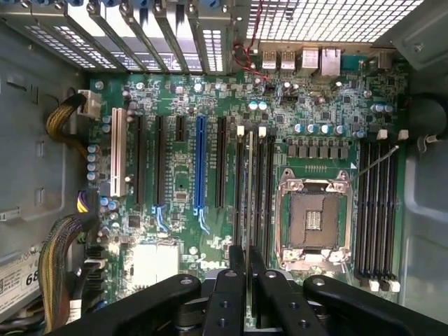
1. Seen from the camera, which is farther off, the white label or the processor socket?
the processor socket
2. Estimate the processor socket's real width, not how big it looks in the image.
about 7.7 cm
